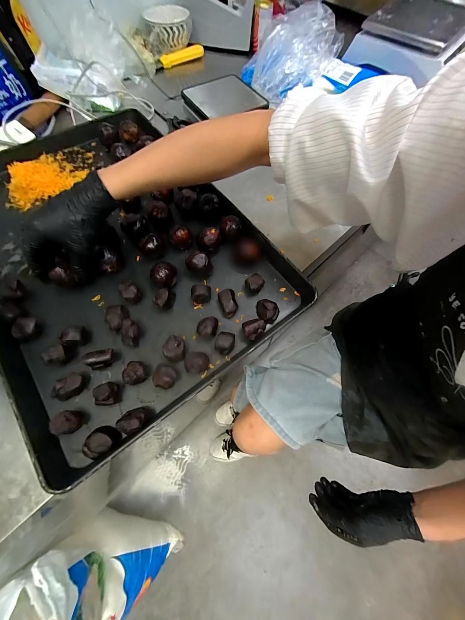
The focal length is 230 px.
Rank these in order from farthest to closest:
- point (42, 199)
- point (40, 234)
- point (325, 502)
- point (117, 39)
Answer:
point (117, 39)
point (42, 199)
point (325, 502)
point (40, 234)

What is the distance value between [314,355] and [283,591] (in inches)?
34.61

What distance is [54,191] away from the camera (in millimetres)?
455

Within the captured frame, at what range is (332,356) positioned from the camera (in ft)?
1.590

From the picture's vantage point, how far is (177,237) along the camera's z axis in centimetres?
38.1

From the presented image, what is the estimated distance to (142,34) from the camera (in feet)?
1.984

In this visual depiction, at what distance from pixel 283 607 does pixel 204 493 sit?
0.411 meters

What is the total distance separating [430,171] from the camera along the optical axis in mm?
190

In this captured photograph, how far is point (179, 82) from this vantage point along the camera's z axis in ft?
2.192

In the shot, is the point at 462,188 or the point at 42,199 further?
the point at 42,199

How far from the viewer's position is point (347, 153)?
0.771 feet

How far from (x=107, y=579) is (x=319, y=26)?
142.6 cm

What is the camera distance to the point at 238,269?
0.400m

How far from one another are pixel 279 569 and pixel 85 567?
0.636m

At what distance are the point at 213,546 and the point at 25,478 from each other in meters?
0.846

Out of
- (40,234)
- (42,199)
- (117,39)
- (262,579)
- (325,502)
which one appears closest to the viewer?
(40,234)

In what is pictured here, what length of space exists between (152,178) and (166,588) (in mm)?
1175

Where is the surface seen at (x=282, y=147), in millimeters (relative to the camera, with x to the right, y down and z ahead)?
(61, -190, 270)

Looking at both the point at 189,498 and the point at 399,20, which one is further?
the point at 189,498

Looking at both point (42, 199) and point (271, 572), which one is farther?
point (271, 572)

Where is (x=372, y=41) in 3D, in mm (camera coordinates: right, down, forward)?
(323, -608, 509)

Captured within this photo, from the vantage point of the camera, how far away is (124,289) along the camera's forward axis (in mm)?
350

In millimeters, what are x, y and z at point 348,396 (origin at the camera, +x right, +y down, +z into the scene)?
(243, 180, 466)
